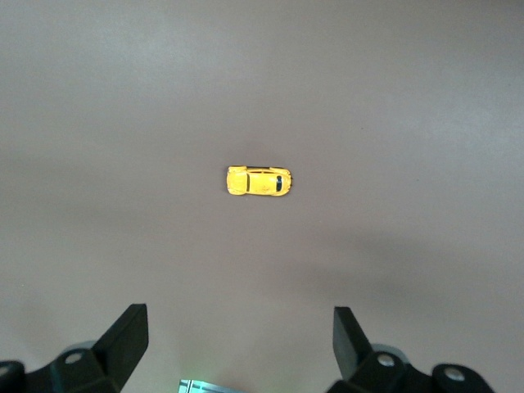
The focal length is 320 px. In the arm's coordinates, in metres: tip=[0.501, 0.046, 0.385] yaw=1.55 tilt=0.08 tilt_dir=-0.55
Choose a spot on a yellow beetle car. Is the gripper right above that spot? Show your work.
Yellow beetle car: at (257, 180)
Spot straight below the gripper: (264, 193)
Gap right in the image ≈ -0.010 m
Gap up in the image ≈ 0.022 m
Image right, in the arm's axes = (cos(yaw), sin(yaw)) = (cos(1.55), sin(1.55)) = (0.021, 1.000)
Image up, in the arm's axes = (-sin(yaw), cos(yaw)) = (-1.000, 0.021)
Move = gap right · image right + gap up · image up = -0.010 · (0.021, 1.000) + 0.022 · (-1.000, 0.021) = (-0.022, -0.010) m
Target = tip + move = (0.501, 0.046) + (-0.022, -0.010) = (0.479, 0.036) m
Distance to move = √((-0.022)² + (-0.010)²) = 0.024 m
Lined up (within 0.02 m)? 0.024 ≥ 0.02, so no
